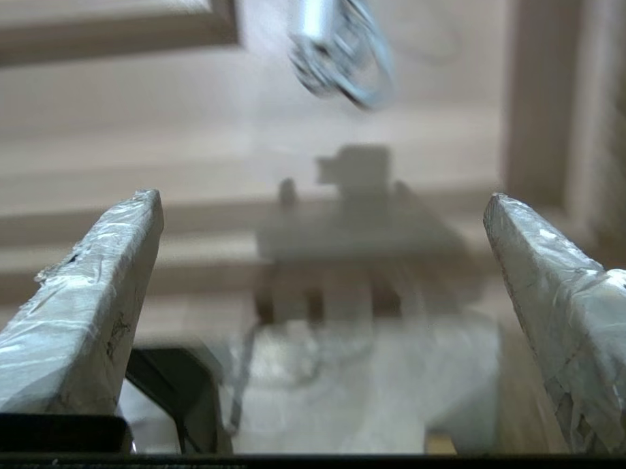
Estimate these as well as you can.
the point at <161, 401> z-depth: 54.9 centimeters.
distance between the point at <251, 165> and the point at <354, 116>: 10.6 centimeters.
the point at <544, 94> z-depth: 35.0 centimeters.
